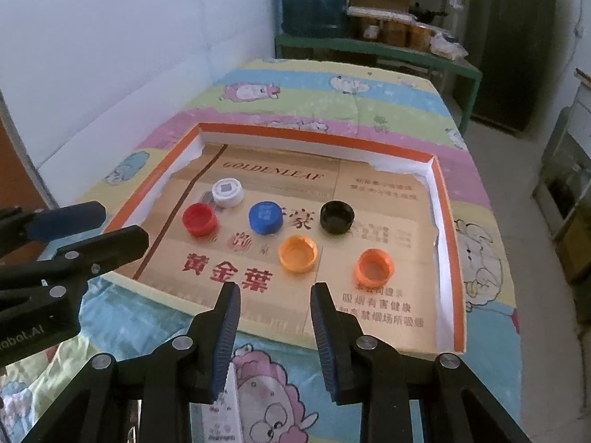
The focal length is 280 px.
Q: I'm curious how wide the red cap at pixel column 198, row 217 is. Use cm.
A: ~2.9 centimeters
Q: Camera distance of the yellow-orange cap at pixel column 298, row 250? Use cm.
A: ~22.5 centimeters
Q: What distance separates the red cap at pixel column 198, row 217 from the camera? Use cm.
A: ~24.4 centimeters
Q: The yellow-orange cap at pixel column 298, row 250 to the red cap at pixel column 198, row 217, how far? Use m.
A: ~0.095 meters
